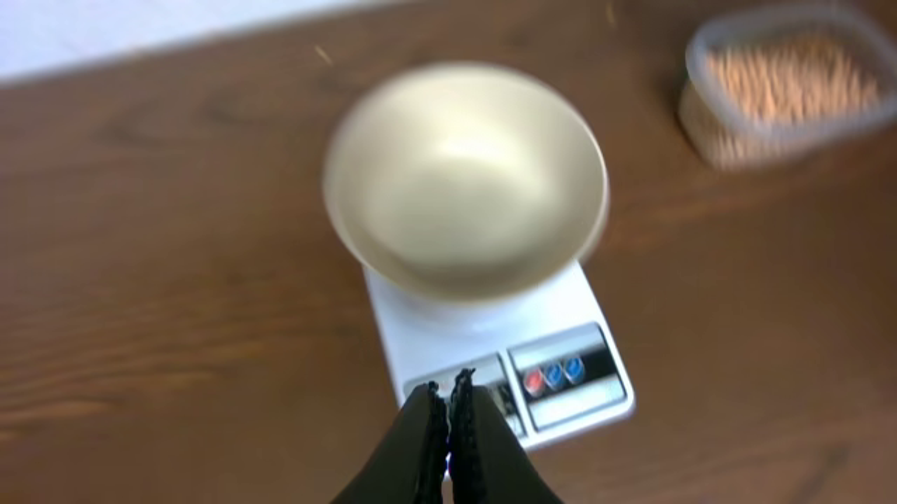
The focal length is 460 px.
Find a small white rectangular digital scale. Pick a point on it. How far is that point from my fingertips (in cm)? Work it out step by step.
Where the fingertips would meet: at (447, 413), depth ≈ 9.5 cm
Small white rectangular digital scale: at (534, 340), depth ≈ 31.3 cm
Ahead = object depth − fingertip depth = 31.3 − 9.5 = 21.8 cm
Right of the fingertips ≈ 5.7 cm
Down from the fingertips ≈ 2.7 cm
Straight-line distance = √(ahead² + right² + down²) = √(21.8² + 5.7² + 2.7²) = 22.7 cm
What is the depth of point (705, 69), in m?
0.35
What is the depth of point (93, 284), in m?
0.35
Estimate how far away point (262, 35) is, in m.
0.47
